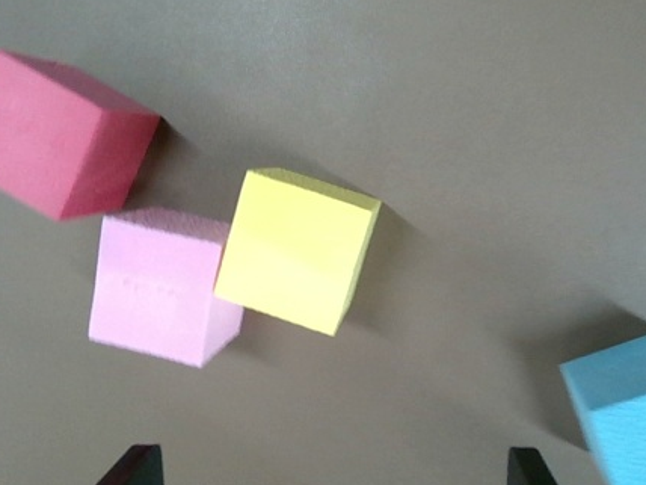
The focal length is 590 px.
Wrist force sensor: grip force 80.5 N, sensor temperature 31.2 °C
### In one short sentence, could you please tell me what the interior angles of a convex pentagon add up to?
The interior angles of a convex pentagon add up to 540 degrees.

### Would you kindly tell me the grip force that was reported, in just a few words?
80.5 N

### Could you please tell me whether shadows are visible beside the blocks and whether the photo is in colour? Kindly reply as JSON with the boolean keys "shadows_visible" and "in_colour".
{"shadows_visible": true, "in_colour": true}

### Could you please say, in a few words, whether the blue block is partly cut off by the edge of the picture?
Yes, it is cut off.

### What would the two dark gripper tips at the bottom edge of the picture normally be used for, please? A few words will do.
Grasping and holding objects.

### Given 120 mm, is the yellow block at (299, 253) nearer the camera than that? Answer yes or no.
no

